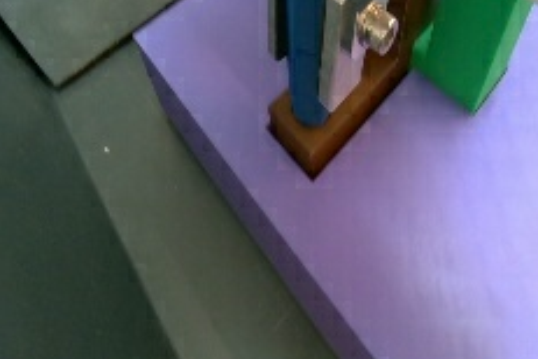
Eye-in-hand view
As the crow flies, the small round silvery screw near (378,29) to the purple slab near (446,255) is 8 cm.
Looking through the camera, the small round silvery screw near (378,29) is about 11 cm away.
